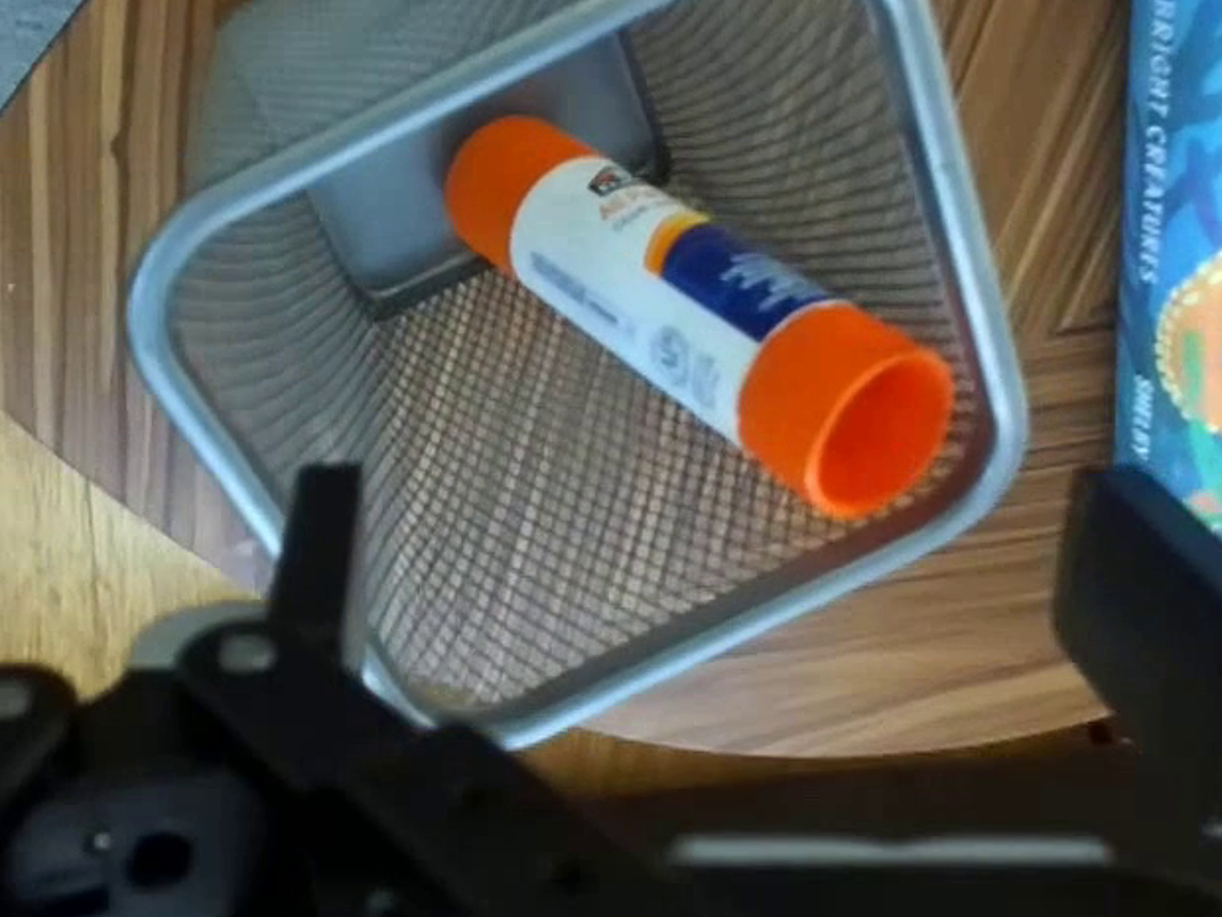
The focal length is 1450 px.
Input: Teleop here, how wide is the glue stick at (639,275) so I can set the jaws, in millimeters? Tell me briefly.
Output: The glue stick at (639,275) is approximately 26 millimeters in width.
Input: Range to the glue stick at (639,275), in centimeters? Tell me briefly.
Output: The camera sees the glue stick at (639,275) at a depth of 22.9 centimeters.
